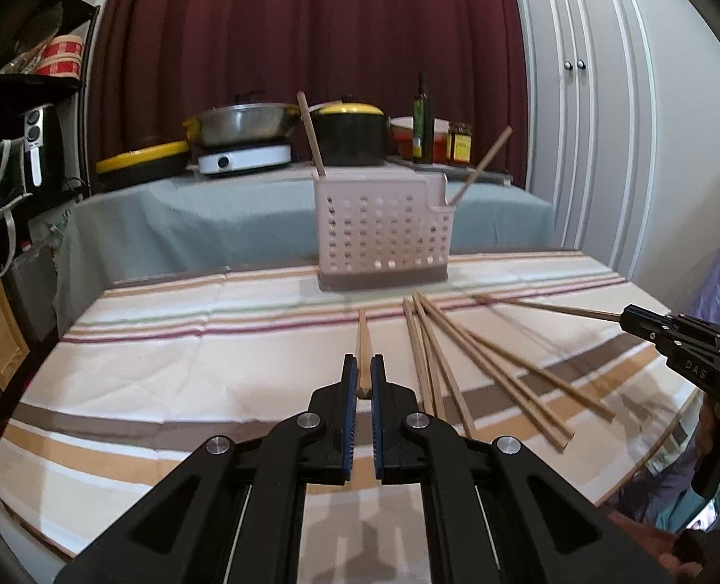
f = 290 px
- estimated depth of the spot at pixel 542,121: 871 millimeters
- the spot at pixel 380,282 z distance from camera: 387 millimeters
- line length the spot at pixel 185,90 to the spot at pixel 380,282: 1043 millimeters
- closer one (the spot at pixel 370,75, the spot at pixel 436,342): the spot at pixel 436,342
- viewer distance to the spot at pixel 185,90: 722 millimeters
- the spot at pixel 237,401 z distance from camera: 210 millimeters
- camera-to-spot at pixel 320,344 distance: 281 millimeters
